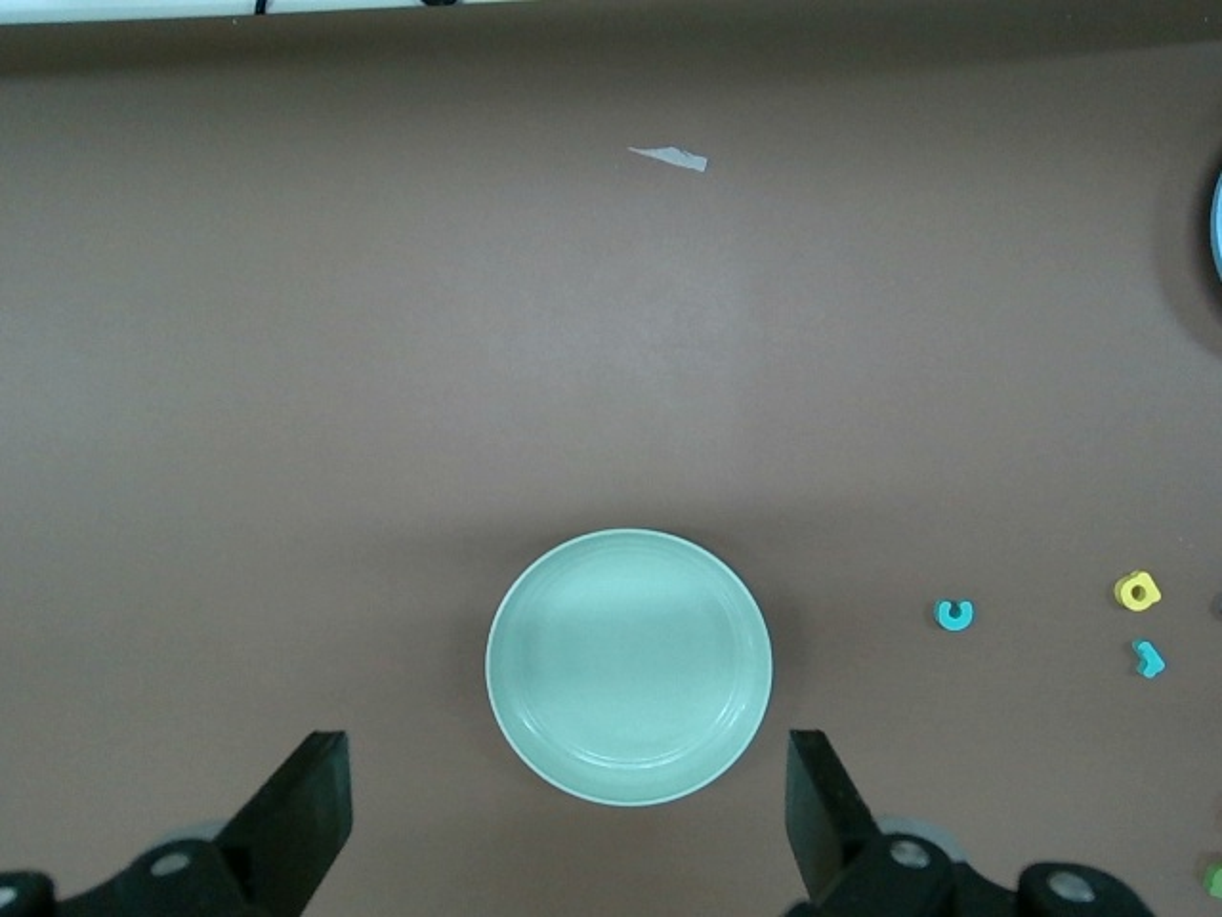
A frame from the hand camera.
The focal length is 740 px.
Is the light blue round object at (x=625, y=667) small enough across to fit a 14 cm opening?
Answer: nope
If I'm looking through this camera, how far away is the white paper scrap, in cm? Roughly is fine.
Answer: 51
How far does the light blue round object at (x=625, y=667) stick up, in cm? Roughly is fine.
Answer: 2
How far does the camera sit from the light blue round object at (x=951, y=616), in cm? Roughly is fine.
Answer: 52
